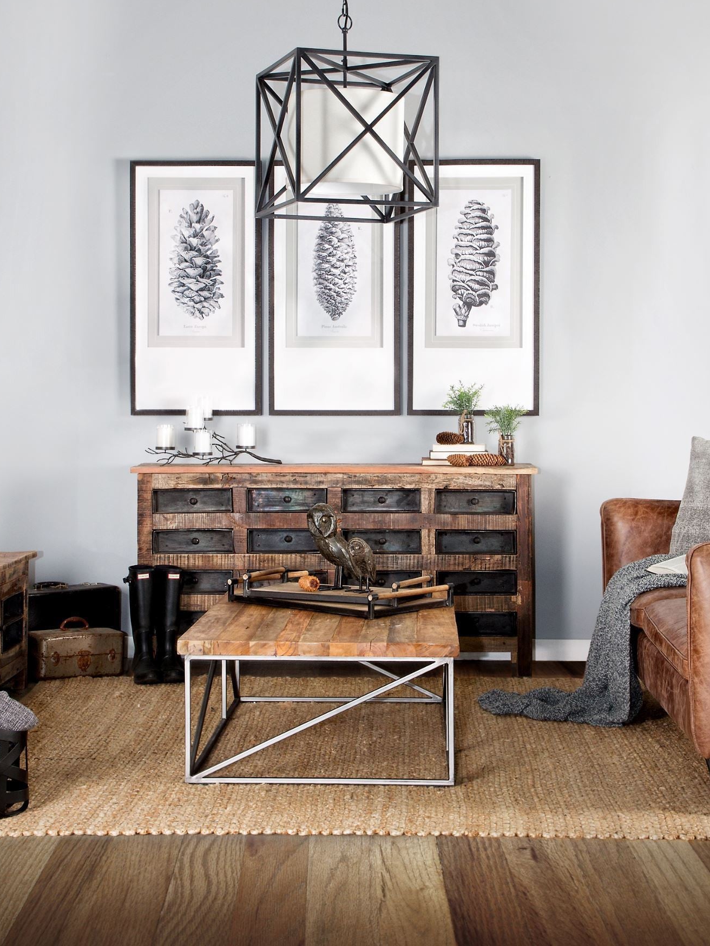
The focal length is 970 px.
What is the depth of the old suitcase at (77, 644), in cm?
379.9
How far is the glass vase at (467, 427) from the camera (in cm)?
409.8
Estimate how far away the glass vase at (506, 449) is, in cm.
403.1
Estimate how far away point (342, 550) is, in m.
3.146
